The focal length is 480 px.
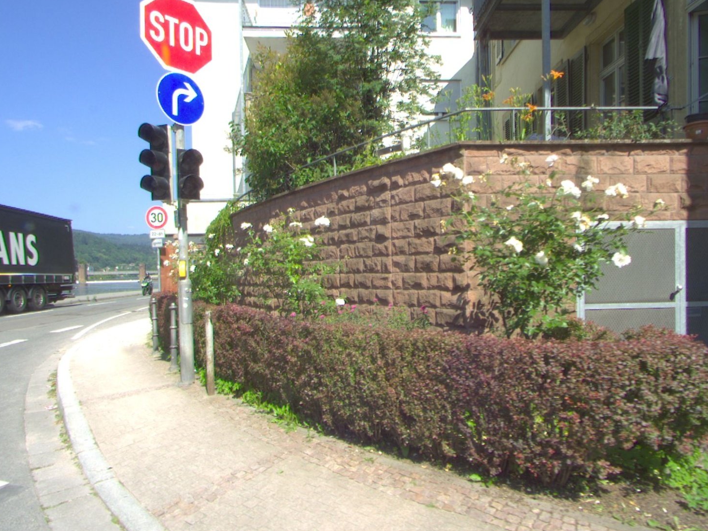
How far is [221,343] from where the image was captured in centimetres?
546

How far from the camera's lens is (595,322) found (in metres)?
4.60

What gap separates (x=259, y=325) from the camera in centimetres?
464

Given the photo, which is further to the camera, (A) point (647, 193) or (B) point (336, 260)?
(B) point (336, 260)

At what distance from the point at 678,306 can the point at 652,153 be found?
150cm

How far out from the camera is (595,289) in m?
3.39

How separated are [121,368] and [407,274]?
14.3ft

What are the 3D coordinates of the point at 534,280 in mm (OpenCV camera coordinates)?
(1166, 90, 3035)

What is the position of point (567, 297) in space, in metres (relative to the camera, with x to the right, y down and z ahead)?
(1.48, 0.21, 3.26)

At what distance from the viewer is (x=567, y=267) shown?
3.34m

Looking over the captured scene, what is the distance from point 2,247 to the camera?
59.4ft

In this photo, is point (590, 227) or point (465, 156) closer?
point (590, 227)

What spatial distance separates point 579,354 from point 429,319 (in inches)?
53.1

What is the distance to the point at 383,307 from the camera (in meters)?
4.57

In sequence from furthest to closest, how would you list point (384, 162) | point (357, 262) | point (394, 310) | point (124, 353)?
point (124, 353), point (357, 262), point (384, 162), point (394, 310)

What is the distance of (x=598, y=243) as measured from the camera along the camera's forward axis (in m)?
3.30

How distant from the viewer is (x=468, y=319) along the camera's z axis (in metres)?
4.62

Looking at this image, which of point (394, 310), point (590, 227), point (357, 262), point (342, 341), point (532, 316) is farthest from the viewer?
point (357, 262)

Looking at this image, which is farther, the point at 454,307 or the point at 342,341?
the point at 454,307

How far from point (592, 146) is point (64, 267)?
77.7 feet

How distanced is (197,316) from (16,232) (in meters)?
16.9

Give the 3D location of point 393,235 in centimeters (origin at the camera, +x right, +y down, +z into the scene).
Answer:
(45, -32, 538)

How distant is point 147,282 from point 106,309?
18.6 metres
